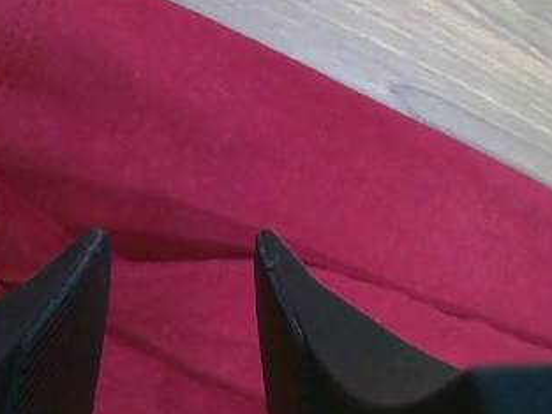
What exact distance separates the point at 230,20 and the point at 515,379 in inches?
7.92

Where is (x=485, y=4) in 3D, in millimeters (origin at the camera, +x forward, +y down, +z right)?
(269, -78, 80)

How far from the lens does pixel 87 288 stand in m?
0.118

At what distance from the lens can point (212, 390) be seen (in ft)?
0.788

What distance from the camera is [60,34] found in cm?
19.6

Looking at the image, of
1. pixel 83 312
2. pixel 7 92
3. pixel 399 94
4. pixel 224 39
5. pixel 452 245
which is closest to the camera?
pixel 83 312

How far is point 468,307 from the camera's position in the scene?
0.950ft

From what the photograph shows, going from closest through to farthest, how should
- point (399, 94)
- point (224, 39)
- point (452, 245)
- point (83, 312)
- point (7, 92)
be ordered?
point (83, 312) < point (7, 92) < point (224, 39) < point (399, 94) < point (452, 245)

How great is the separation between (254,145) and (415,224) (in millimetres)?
76

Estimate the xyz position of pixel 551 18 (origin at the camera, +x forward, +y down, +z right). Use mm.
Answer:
(285, -77, 111)

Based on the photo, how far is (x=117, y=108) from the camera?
0.209 metres

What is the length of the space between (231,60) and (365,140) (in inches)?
2.37

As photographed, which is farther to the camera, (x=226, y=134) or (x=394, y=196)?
(x=394, y=196)

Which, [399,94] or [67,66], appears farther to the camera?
[399,94]

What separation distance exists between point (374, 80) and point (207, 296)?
0.098 m

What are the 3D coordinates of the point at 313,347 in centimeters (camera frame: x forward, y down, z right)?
(8.7, 1.7, 0.4)

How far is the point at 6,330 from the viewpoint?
0.292 feet

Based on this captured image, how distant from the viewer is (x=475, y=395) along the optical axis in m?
0.037

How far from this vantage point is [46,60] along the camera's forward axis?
0.196 metres

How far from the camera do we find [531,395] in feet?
0.115

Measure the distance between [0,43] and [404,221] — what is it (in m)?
0.158

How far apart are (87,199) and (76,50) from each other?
0.150 ft
